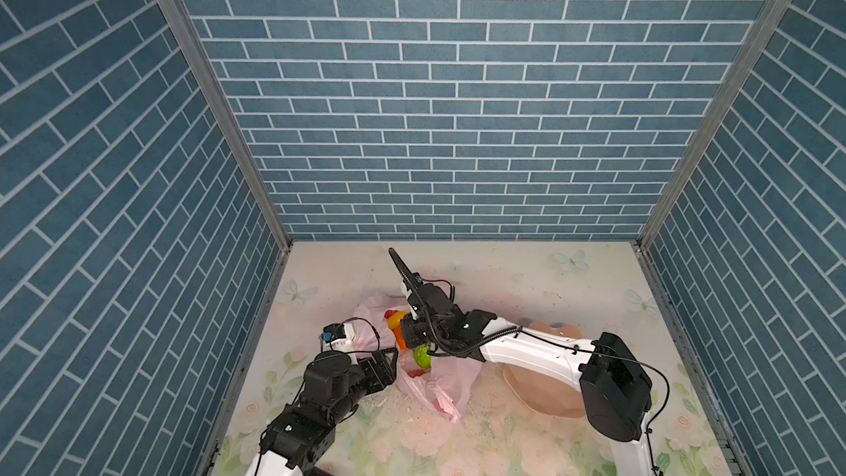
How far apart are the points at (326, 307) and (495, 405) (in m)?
0.542
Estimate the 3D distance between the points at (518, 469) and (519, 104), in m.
0.837
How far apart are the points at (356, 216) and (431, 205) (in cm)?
24.3
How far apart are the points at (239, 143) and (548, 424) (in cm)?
103.2
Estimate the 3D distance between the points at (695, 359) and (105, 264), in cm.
132.0
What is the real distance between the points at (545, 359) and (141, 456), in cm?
74.8
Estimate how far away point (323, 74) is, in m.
0.869
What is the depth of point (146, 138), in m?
0.703
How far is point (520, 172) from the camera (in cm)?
107.0
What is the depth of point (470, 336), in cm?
62.8
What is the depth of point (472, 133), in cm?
97.9
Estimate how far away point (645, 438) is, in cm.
56.9
